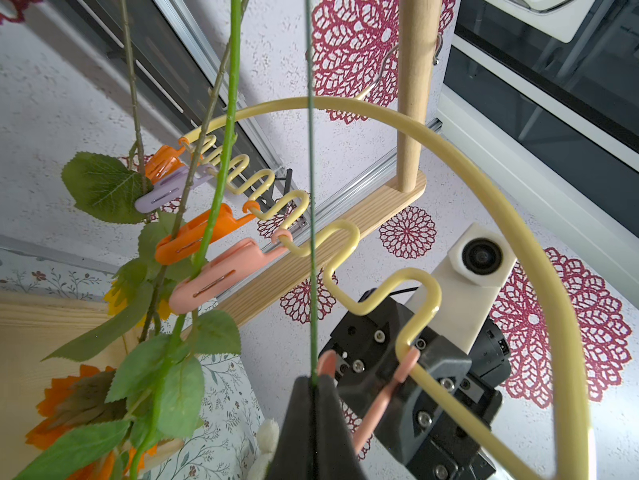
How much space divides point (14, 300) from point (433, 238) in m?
0.872

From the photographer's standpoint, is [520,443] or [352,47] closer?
[352,47]

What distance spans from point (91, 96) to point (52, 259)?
0.947ft

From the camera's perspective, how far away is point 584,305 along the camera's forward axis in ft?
2.176

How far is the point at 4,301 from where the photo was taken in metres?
0.323

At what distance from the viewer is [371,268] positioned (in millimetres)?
835

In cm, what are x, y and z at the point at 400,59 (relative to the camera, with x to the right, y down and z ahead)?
(6.7, -13.9, 22.0)

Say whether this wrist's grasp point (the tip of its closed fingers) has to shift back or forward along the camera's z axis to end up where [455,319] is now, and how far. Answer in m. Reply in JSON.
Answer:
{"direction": "forward", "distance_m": 0.078}

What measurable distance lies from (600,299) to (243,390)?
36.75 inches

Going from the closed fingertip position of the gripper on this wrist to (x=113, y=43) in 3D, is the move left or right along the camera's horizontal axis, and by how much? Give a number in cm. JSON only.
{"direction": "left", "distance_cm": 20.5}

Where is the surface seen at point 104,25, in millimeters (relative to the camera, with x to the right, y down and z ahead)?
(-205, -192, 254)

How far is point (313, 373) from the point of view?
9.2 centimetres

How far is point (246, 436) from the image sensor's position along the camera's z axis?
634mm

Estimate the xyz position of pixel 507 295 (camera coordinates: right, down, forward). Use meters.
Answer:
(0.498, 0.139, 0.710)

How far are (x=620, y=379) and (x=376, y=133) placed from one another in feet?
2.609

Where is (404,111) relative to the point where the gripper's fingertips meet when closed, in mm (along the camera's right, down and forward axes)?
(83, -167, 164)

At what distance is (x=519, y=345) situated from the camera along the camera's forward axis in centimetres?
67.3

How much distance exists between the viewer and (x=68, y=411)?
7.02 inches

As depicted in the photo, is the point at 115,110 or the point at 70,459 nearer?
the point at 70,459

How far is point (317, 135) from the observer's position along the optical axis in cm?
64.5

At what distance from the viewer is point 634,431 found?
0.576 meters

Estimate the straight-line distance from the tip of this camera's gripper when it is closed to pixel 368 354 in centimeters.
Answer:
9.4

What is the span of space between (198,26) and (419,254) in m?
0.717

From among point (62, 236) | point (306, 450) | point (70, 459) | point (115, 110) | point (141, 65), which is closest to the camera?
point (306, 450)

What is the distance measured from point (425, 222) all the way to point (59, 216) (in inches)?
33.99

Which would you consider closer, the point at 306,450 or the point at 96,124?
the point at 306,450

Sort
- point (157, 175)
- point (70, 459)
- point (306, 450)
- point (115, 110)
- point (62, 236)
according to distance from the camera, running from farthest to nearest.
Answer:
1. point (62, 236)
2. point (115, 110)
3. point (157, 175)
4. point (70, 459)
5. point (306, 450)
